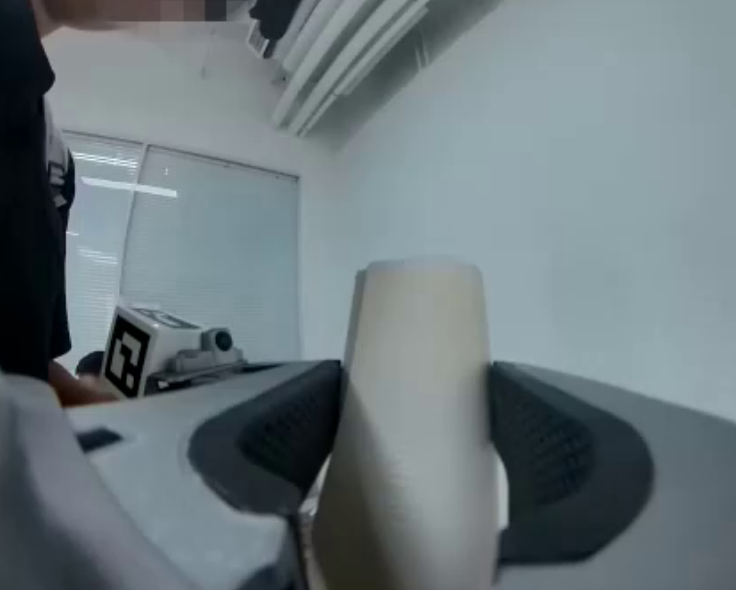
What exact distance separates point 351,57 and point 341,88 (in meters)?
0.237

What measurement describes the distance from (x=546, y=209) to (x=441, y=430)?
881mm

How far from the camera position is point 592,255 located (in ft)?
2.004

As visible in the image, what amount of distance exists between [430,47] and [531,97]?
2.691 ft

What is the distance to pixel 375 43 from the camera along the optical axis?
1057 millimetres

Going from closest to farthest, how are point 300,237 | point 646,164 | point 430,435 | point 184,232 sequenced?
1. point 430,435
2. point 646,164
3. point 184,232
4. point 300,237

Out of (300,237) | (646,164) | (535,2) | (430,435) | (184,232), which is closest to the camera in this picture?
(430,435)

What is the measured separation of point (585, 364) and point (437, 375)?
33.32 inches

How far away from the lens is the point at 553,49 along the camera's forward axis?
0.565 meters

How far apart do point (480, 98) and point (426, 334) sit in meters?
1.205

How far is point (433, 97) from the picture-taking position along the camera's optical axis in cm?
107.7

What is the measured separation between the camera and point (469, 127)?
925 millimetres

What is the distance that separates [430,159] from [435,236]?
14.89 inches

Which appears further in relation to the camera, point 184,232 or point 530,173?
point 184,232

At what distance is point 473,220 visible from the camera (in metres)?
0.952

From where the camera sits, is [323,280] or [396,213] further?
[323,280]

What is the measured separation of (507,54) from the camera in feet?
2.372

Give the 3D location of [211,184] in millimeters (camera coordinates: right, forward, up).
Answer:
(-1004, 1539, 632)

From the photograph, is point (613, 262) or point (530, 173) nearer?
point (613, 262)

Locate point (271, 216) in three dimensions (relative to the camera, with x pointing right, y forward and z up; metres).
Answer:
(-0.646, 1.735, 0.491)

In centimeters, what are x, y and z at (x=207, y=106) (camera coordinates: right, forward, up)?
(-117.0, 149.4, 119.3)

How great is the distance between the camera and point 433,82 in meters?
1.072

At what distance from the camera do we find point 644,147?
1.395 ft
